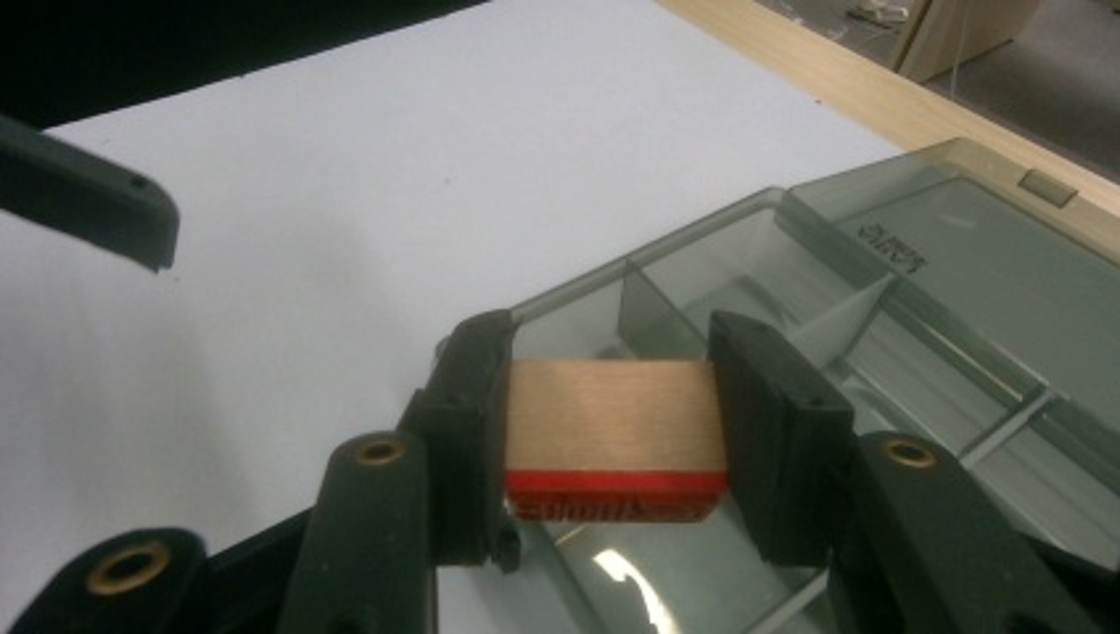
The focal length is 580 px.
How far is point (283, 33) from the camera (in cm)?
35.7
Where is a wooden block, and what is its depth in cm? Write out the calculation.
Position in the image: (616, 442)
Endpoints: (615, 360), (615, 521)
Size in pixels = 521 − 360 = 161 px
True size ≈ 2.4 cm
Distance from the camera = focal length × true size / size in pixels = 580 × 2.4 / 161 = 8.6 cm
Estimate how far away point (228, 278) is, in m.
0.224
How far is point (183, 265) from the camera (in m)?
0.228
